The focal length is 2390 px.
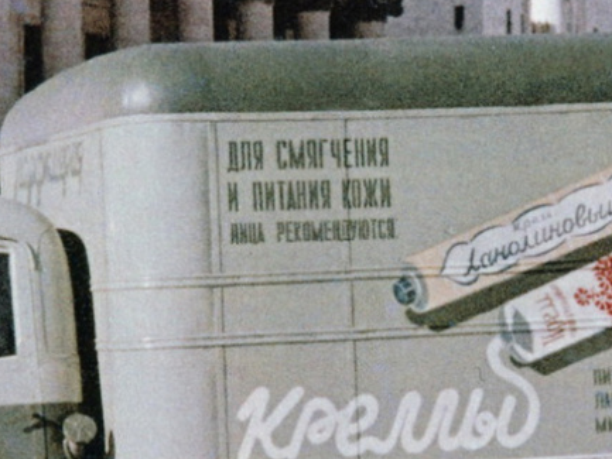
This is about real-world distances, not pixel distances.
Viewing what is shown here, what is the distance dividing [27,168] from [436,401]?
2.06 metres

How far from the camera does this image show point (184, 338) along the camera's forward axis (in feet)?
28.8

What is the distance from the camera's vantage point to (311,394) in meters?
8.92

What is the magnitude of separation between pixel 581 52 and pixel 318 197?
1.22m

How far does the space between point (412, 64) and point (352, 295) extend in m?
0.93

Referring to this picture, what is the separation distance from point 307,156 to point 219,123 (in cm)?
36

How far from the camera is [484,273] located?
9.16 meters

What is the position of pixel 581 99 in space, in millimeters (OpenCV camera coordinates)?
(1065, -502, 9343)

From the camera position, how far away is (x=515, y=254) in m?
9.21

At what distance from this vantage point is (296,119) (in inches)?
355

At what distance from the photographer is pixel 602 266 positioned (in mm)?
9327

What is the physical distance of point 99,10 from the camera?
78.5 m

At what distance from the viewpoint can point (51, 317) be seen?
29.4 feet

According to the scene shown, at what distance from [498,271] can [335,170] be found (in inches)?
29.3

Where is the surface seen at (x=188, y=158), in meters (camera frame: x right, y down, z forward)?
(-0.43, -0.26, 8.84)

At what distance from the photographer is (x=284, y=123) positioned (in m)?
8.99

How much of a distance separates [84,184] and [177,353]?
2.75 feet

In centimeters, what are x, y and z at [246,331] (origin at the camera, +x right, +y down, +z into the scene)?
(-22, 38, 888)
